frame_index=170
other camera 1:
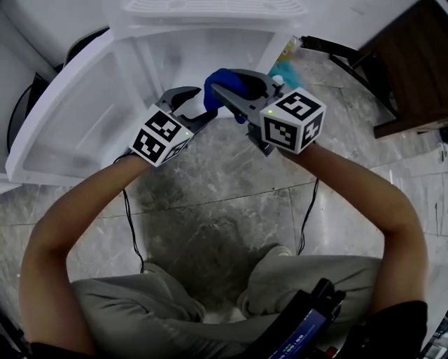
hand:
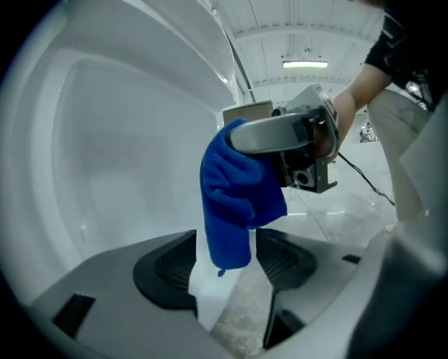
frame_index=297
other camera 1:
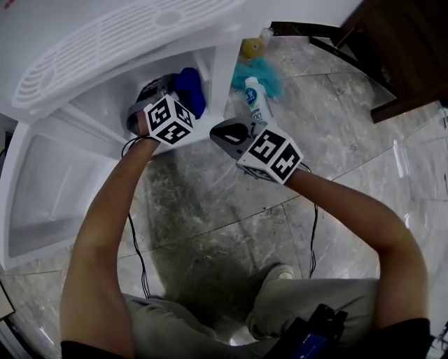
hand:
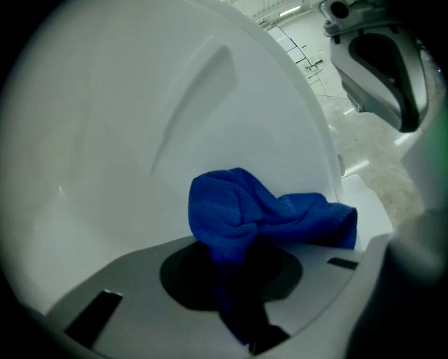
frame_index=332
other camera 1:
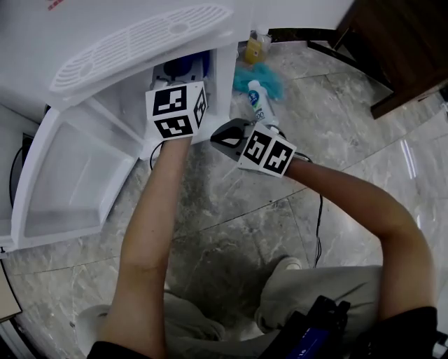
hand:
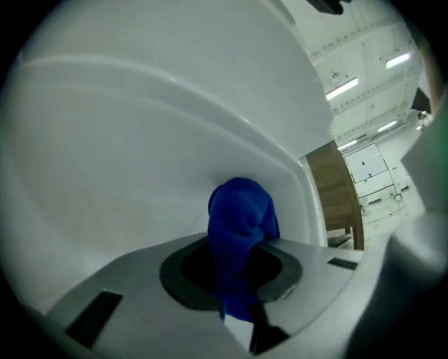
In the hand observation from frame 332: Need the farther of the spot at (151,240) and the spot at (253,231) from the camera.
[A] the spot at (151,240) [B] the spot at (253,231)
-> A
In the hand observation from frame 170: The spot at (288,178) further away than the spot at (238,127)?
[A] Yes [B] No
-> A
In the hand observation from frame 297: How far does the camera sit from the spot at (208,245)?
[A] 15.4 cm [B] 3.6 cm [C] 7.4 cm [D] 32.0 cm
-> C
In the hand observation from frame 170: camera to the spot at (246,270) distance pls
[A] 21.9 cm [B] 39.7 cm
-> A
